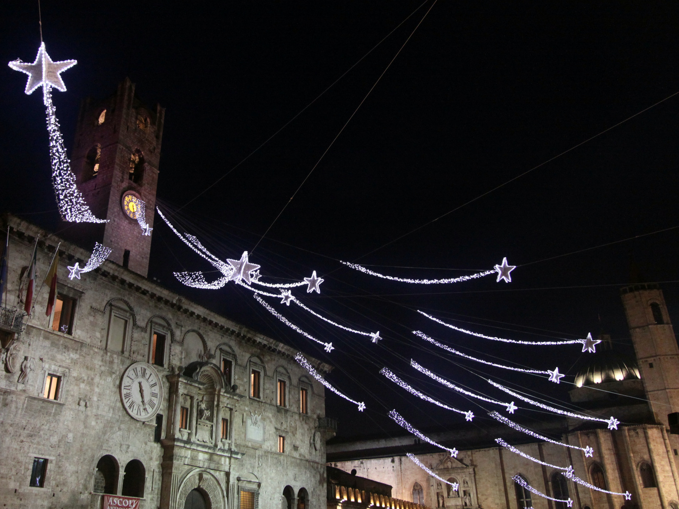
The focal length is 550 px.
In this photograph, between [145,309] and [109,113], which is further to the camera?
[109,113]

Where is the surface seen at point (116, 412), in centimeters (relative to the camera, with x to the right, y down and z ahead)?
(-868, 617, 2139)

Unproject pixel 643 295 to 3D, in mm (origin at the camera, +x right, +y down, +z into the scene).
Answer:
(33418, 4491, 59735)

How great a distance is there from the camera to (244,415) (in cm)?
2844

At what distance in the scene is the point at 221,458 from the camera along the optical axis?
85.0 feet

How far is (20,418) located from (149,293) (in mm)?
7711

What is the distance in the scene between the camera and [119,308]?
908 inches

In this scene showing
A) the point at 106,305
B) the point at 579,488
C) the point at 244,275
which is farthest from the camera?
the point at 579,488

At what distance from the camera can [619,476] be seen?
52397mm

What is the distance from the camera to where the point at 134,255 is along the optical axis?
2924 centimetres

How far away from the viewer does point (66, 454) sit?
19119 mm

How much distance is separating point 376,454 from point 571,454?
22.4m

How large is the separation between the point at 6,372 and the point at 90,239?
10990 millimetres

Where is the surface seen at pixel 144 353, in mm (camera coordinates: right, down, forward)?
(-8415, 4256, 23623)

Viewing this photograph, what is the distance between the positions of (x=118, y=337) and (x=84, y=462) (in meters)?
5.04

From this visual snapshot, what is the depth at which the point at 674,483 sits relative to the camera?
51.2 metres

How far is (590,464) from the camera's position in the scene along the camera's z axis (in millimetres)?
53858

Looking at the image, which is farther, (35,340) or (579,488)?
(579,488)

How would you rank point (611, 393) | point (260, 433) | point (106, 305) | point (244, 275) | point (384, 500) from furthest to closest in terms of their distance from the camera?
point (611, 393) > point (384, 500) > point (260, 433) > point (106, 305) > point (244, 275)

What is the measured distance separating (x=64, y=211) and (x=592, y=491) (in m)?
52.1

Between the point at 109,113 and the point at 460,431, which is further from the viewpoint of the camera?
the point at 460,431

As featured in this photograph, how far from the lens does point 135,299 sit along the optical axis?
2399cm

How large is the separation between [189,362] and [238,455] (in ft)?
17.3
